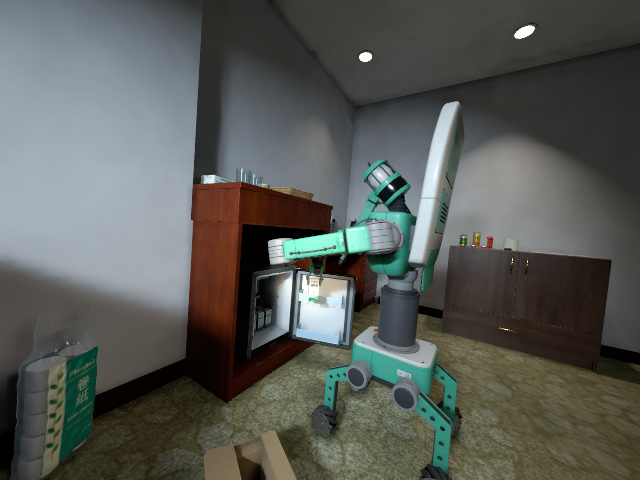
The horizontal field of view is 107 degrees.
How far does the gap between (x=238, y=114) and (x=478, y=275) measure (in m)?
2.30

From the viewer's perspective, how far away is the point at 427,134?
2710 mm

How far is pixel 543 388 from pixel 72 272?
2.53m

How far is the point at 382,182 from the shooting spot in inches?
39.80

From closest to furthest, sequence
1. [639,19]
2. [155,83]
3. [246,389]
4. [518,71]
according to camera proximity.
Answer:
[155,83]
[246,389]
[639,19]
[518,71]

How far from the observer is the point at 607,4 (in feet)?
5.31

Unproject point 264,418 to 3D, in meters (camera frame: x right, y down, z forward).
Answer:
(-0.251, 0.806, 1.073)

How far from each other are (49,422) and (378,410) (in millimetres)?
1255

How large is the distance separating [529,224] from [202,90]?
289.6 cm

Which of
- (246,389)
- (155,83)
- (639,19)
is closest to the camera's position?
(155,83)

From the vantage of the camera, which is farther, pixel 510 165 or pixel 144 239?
pixel 510 165

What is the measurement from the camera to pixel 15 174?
2.566 feet

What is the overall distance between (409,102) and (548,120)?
1327mm

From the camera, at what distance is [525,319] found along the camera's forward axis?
189.5 cm

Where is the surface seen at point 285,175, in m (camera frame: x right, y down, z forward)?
(-0.306, -0.571, 2.104)

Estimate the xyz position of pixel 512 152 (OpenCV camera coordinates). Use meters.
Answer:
(1.871, -0.851, 2.310)

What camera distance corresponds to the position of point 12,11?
2.460 ft

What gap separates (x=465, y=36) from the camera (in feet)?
6.42

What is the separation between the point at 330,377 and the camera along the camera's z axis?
40.77 inches

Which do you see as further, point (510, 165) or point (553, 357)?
point (510, 165)

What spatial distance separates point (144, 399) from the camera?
1129 millimetres

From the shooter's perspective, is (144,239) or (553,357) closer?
(144,239)

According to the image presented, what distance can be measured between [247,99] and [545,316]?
2.76 m
